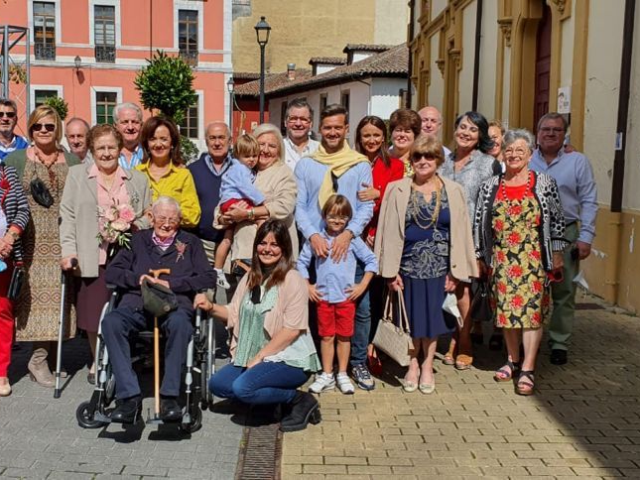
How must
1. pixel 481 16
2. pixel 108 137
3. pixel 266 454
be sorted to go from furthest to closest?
pixel 481 16
pixel 108 137
pixel 266 454

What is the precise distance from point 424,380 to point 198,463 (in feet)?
6.70

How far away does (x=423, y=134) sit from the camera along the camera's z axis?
6.05 metres

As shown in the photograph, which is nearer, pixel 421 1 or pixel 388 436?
pixel 388 436

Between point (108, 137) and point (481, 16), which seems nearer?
point (108, 137)

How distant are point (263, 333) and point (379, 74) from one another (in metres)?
31.4

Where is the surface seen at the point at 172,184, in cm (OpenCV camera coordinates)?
(-106, -39, 585)

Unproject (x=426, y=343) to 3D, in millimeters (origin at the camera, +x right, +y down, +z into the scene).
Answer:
(747, 733, 5925)

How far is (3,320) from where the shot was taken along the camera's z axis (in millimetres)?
5454

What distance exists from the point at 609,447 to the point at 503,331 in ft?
5.85

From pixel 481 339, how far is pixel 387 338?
5.88 feet

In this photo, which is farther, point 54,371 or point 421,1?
point 421,1

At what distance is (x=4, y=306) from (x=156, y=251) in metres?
1.14

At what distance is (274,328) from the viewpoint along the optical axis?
5.16 metres

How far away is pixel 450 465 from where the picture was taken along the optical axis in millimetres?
4518

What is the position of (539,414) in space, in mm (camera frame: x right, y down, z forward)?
(1403, 1119, 5440)

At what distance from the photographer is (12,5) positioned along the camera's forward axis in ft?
126

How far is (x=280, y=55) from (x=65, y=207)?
46.1 metres

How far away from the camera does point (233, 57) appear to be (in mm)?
52137

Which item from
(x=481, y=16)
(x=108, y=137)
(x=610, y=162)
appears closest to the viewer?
(x=108, y=137)

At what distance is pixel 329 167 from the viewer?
586cm

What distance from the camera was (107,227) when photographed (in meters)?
5.51

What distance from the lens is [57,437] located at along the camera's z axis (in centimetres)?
471
